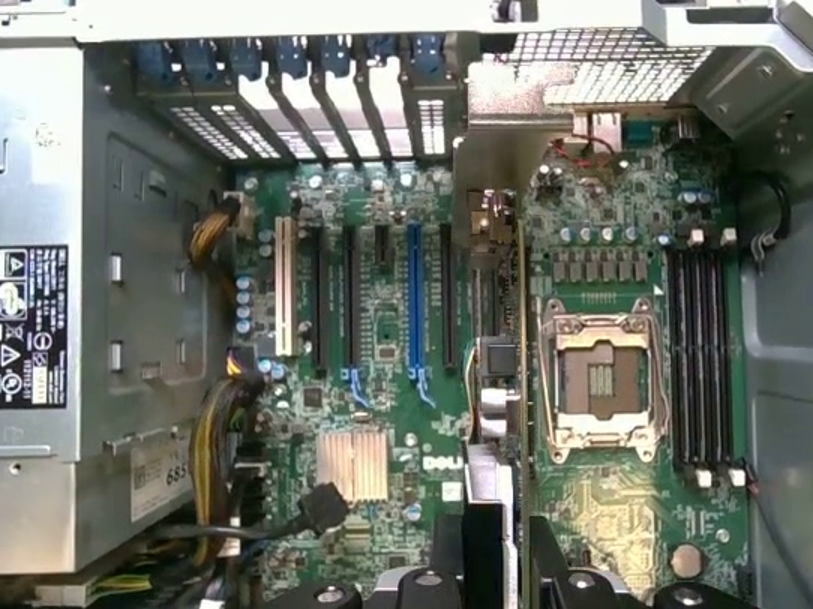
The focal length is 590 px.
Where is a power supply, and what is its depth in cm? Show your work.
Pixel: (26, 321)
Opposite edges: (96, 75), (96, 558)
Span in the image = 558 − 75 = 483 px
Physical span ≈ 20.0 cm
Distance = focal length × physical span ÷ span in the image = 590 × 20.0 ÷ 483 = 24.4 cm
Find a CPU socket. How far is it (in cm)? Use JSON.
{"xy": [597, 381], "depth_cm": 37.1}
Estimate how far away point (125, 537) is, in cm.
26.2
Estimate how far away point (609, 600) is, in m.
0.098
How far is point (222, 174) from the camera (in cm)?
37.6
